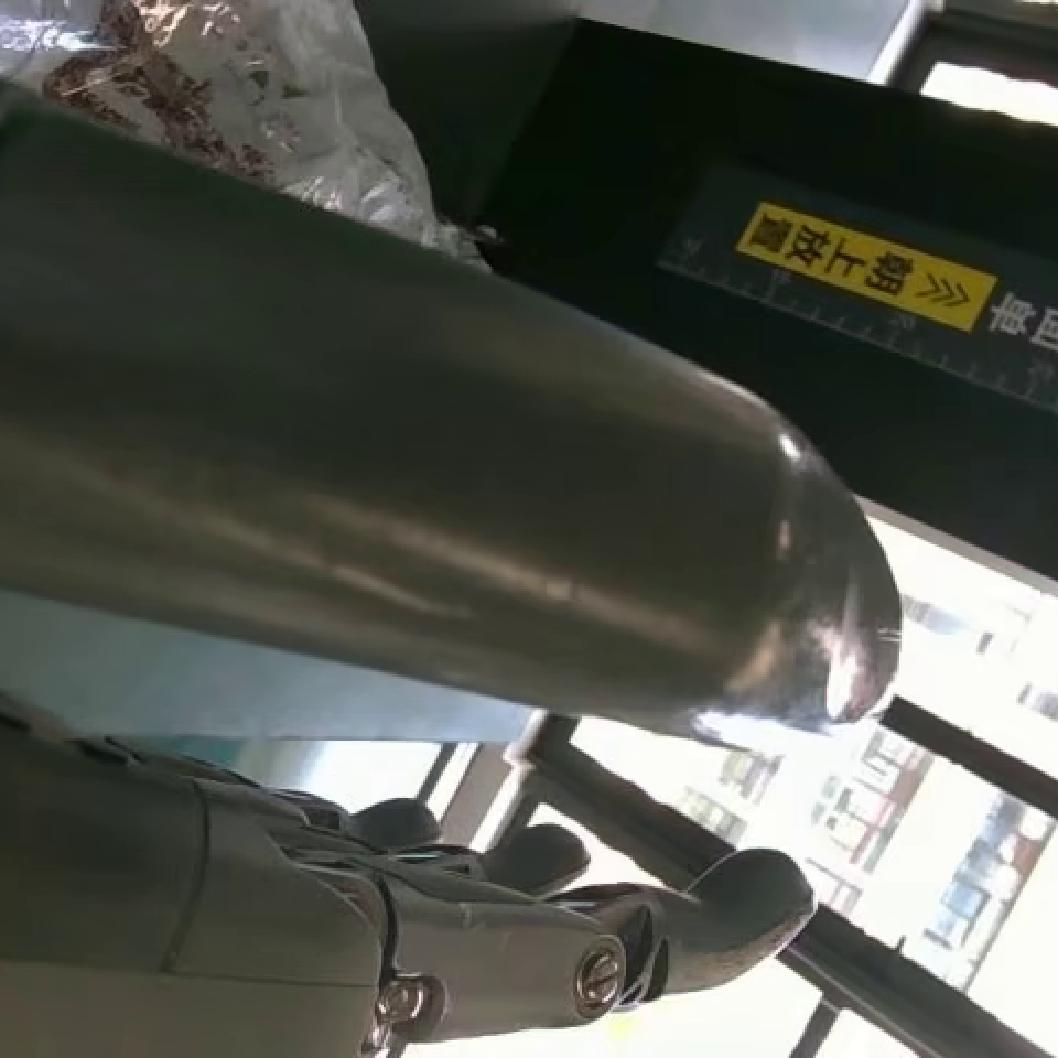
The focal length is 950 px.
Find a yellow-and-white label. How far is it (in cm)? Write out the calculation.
Position in the image: (970, 305)
Endpoints: (748, 226), (986, 305)
Size in pixels = sqrt((986 - 748)**2 + (305 - 226)**2) = 251 px
Actual size ~ 8.9 cm
Distance = focal length * actual size / size in pixels = 950 * 8.9 / 251 = 33.7 cm
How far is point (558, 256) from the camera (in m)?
0.387
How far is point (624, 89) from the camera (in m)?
0.386
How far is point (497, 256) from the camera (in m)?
0.400
